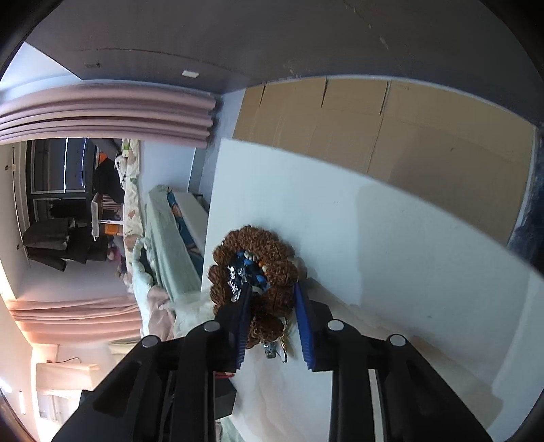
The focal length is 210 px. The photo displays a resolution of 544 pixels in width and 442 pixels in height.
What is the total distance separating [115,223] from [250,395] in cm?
191.5

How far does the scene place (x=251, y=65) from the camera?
701 millimetres

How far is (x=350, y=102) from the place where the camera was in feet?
1.779

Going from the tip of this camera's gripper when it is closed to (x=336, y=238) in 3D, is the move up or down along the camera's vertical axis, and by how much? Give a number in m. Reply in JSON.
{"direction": "up", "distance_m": 0.034}

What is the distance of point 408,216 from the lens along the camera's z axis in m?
0.069

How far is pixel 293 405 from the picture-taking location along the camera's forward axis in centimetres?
13.0

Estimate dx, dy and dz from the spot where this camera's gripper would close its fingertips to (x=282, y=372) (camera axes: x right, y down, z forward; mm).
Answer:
(8, 76, 12)

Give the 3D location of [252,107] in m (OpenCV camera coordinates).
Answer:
(-0.107, -0.699, 1.010)

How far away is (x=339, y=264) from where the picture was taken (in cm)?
10.0

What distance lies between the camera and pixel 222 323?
0.267 feet

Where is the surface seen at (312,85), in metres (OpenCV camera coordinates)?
(0.159, -0.578, 0.661)

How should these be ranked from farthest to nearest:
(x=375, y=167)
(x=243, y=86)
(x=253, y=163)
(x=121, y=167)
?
1. (x=121, y=167)
2. (x=243, y=86)
3. (x=375, y=167)
4. (x=253, y=163)

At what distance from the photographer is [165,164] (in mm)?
1444

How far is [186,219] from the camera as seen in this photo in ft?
3.516

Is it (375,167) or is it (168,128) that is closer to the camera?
(375,167)

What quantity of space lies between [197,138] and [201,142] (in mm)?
44

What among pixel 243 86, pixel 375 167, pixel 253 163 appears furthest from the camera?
pixel 243 86

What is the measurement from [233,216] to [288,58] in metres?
0.727

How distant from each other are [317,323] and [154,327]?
2.321ft

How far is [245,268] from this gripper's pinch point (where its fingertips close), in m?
0.023

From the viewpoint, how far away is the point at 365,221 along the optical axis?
8.6cm

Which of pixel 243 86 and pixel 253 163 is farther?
pixel 243 86

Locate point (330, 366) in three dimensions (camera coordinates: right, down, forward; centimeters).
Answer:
(2.2, 4.8, 6.3)

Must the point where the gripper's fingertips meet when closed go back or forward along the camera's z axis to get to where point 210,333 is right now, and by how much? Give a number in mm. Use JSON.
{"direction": "back", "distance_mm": 58}

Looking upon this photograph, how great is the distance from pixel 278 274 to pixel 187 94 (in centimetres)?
158.3

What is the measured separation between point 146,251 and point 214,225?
921mm

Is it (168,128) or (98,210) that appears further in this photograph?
(98,210)
